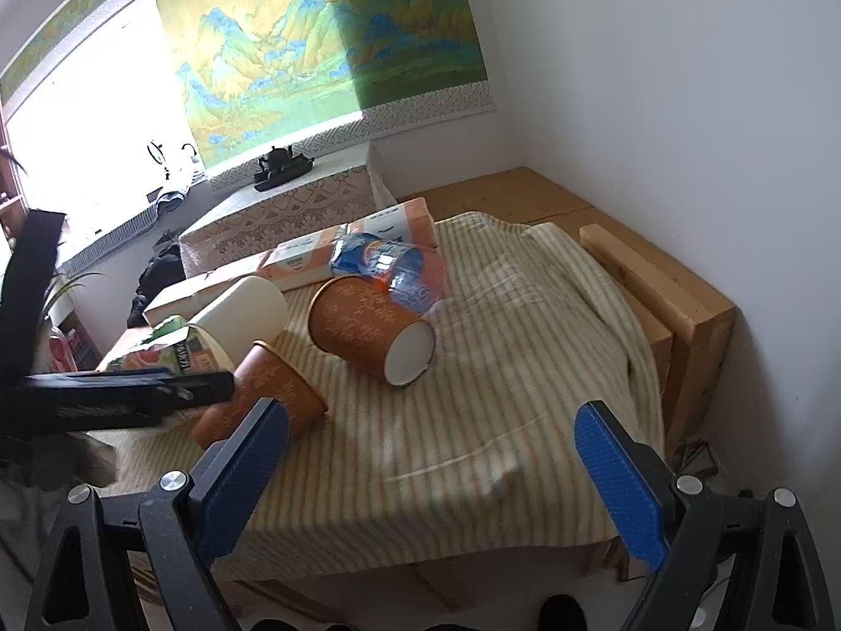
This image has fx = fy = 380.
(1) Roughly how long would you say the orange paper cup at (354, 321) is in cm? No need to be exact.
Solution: I'd say 10 cm.
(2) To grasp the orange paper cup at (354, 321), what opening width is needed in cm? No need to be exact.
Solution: 6 cm
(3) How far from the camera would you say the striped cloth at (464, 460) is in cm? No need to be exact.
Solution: Approximately 21 cm.
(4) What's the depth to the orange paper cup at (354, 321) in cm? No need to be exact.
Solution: I'd estimate 27 cm.
